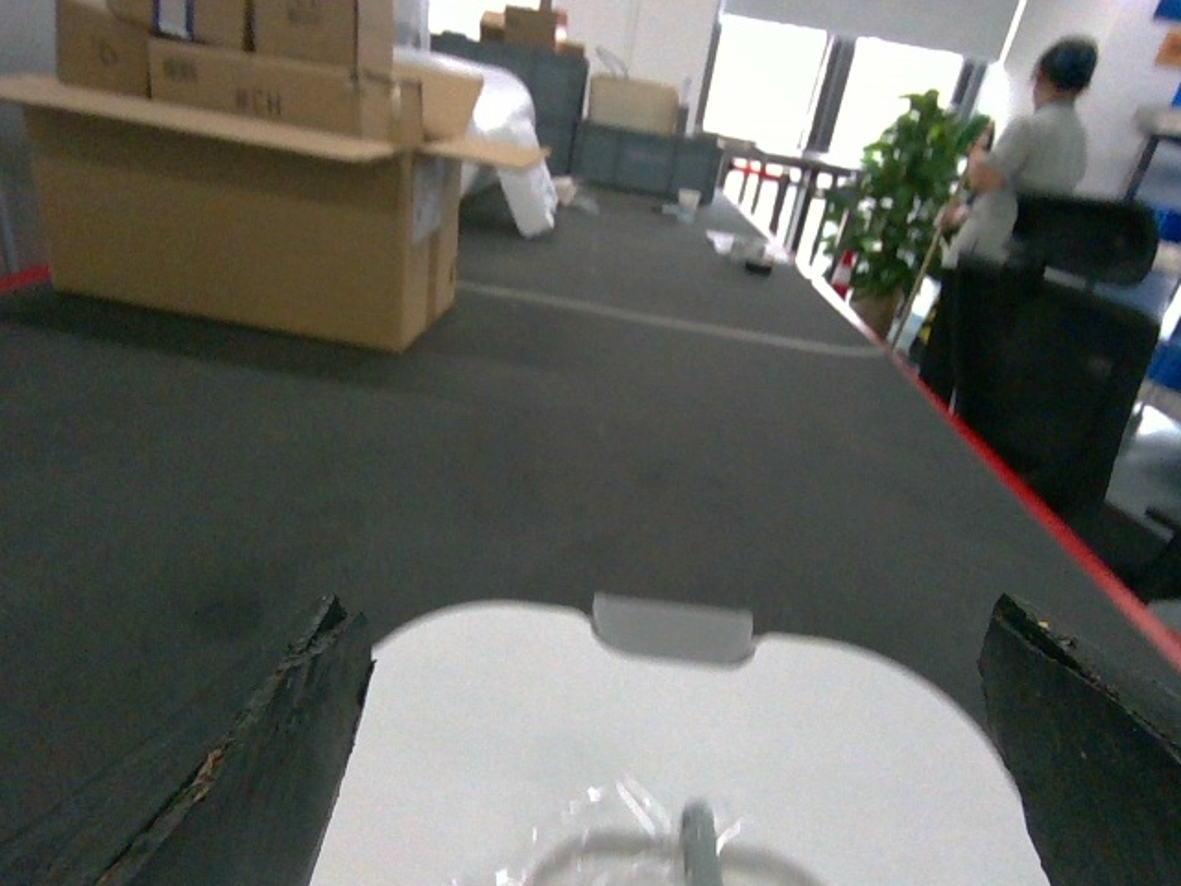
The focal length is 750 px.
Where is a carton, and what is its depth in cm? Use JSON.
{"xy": [334, 32], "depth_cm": 83.6}
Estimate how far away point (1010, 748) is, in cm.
9.6
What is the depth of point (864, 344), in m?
1.378
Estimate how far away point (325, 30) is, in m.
0.836
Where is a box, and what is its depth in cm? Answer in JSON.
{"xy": [100, 47], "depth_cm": 86.1}
